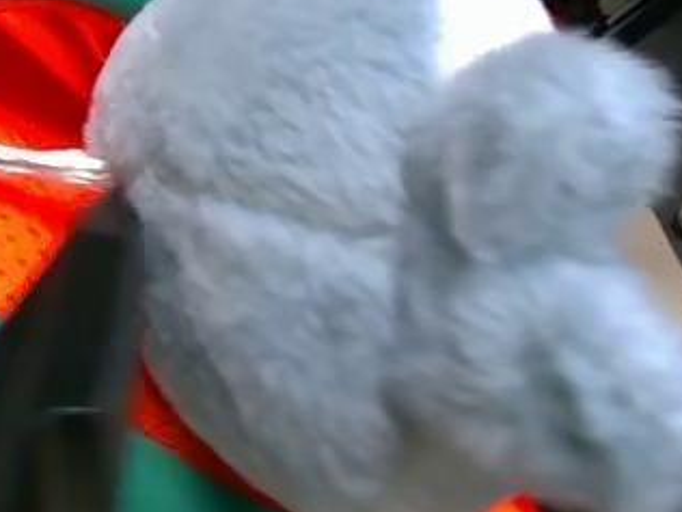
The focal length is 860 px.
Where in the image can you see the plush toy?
(400, 217)

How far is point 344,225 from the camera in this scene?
9.3cm

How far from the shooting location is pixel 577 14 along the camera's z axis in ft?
0.572

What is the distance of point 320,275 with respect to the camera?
9.4cm

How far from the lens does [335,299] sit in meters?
0.093
